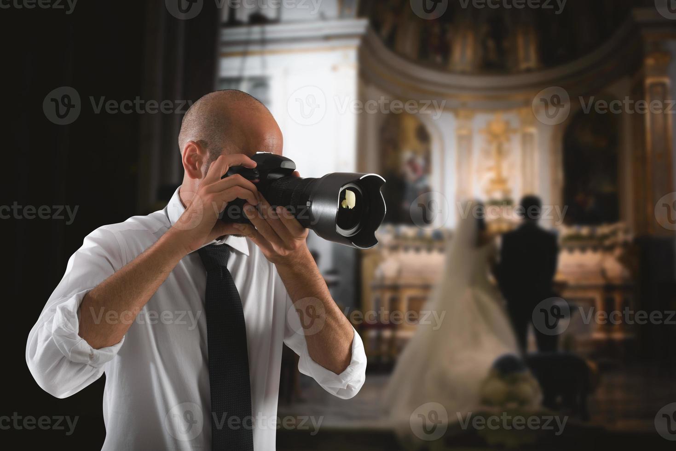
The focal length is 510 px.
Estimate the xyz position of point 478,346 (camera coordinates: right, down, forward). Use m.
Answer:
(1.03, 0.89, 3.73)

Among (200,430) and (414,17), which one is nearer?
(200,430)

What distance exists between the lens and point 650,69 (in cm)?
385

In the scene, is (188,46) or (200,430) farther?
(188,46)

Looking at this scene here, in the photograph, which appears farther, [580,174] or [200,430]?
[580,174]

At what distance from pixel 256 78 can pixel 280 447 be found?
2800 mm

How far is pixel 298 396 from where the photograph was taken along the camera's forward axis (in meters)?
3.75

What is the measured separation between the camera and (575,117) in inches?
161

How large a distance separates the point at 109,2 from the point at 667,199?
4.22 meters

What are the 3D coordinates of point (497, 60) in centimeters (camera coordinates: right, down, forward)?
(138, -142, 438)

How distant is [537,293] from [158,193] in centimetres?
296

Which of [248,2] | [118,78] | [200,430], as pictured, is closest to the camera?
[200,430]

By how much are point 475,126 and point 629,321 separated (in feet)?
6.33

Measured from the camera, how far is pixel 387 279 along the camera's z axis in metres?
4.02

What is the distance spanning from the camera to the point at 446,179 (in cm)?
425

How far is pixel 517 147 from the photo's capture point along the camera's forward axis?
4152mm

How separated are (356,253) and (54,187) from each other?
2.13 meters

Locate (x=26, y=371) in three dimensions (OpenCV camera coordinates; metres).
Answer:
(-1.73, 0.81, 2.81)

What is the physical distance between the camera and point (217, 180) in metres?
0.99

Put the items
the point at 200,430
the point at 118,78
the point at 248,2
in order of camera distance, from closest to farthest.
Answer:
the point at 200,430 < the point at 118,78 < the point at 248,2

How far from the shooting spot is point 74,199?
3.34m

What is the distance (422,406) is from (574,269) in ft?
5.06

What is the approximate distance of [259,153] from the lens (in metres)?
1.04
